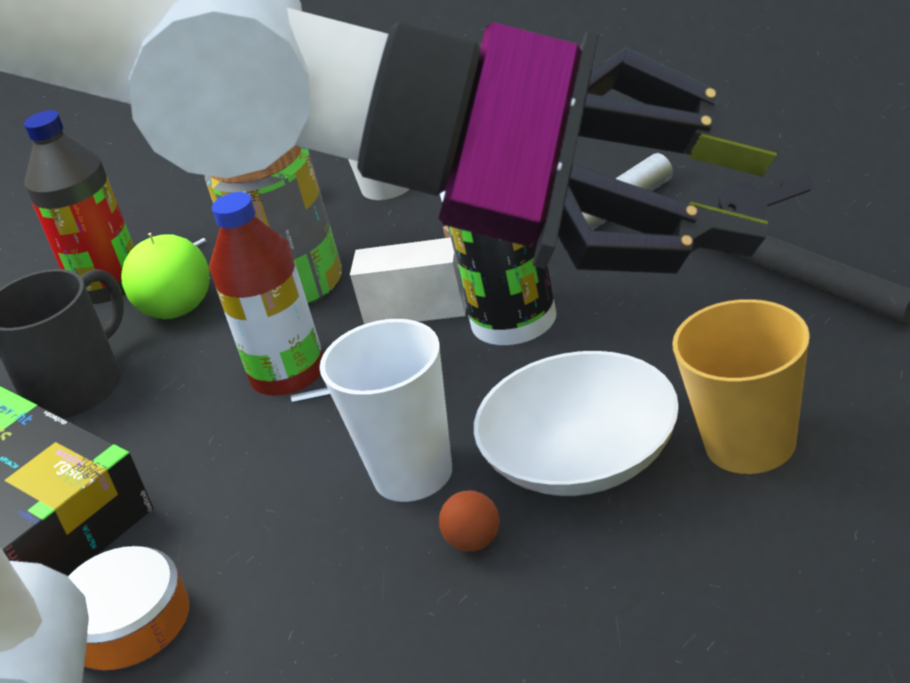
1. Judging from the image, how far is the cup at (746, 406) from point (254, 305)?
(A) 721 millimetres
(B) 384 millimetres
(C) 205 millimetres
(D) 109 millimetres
B
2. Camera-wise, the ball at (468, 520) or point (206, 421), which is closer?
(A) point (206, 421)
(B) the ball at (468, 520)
B
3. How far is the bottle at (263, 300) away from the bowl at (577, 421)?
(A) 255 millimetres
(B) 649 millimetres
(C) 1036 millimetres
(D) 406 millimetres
A
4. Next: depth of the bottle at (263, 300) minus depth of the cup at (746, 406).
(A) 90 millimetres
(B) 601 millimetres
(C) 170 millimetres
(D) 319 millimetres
C
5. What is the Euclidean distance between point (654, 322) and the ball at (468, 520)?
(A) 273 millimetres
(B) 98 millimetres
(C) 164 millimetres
A
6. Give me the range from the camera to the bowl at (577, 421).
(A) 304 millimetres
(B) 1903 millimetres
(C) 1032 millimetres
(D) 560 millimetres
C
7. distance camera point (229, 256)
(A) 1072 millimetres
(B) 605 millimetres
A
